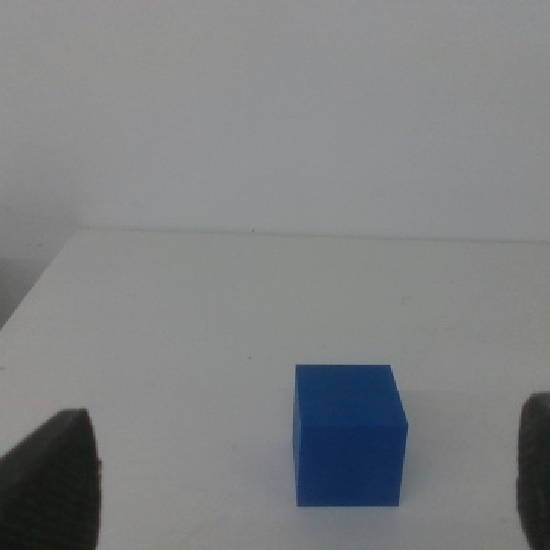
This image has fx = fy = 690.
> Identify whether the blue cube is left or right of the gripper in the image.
Right
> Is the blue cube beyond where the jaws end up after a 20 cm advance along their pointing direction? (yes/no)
No
